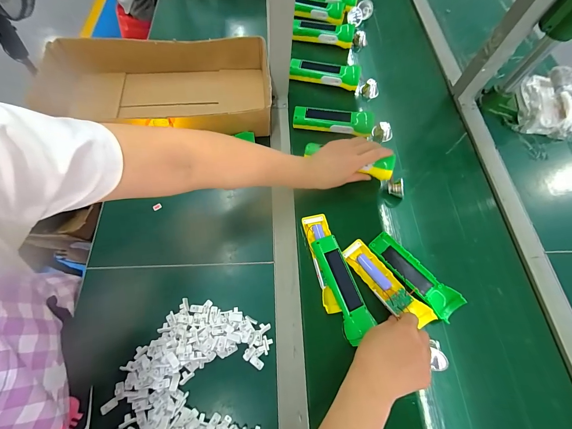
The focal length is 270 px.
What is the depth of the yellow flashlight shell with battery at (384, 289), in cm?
42.5
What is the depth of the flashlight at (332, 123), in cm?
56.3
